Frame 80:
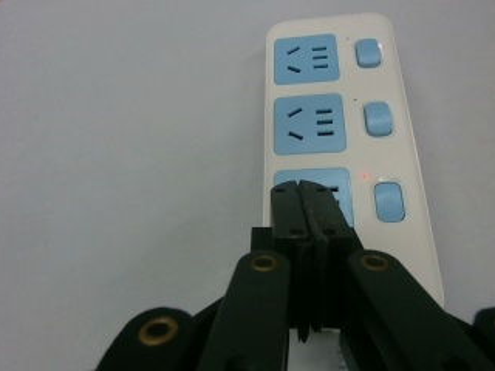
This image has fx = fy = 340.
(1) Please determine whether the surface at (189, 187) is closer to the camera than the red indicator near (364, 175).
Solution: no
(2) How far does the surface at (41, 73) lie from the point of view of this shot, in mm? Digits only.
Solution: 260
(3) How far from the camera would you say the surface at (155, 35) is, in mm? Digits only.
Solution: 256
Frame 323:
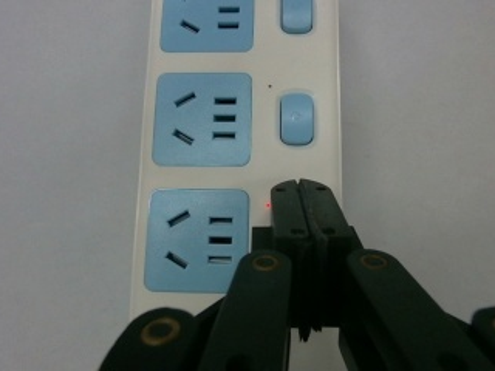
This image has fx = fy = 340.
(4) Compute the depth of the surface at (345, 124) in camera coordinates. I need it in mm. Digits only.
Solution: 144
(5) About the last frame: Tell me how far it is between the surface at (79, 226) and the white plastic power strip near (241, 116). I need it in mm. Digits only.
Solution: 87
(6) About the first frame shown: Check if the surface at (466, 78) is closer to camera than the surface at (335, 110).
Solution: no
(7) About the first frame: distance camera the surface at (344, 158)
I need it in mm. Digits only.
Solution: 152
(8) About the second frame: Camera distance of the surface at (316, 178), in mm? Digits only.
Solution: 113
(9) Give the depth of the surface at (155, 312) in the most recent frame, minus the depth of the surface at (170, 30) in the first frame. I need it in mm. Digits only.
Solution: -193
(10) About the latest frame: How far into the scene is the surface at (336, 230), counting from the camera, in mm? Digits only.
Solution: 77
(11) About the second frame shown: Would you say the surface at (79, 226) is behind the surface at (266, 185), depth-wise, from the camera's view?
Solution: yes
